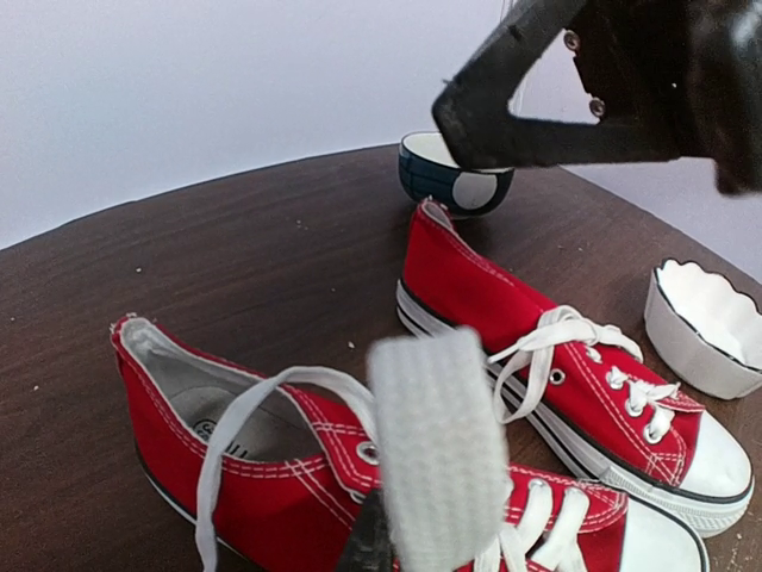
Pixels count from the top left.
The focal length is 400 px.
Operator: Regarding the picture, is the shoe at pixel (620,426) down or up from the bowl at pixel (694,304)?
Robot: down
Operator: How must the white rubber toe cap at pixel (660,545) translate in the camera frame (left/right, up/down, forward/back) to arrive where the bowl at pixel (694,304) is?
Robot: right by 17.3 cm / up by 8.6 cm / forward by 18.4 cm
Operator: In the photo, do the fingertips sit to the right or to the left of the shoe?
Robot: left
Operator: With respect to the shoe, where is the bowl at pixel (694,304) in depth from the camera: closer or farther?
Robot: farther
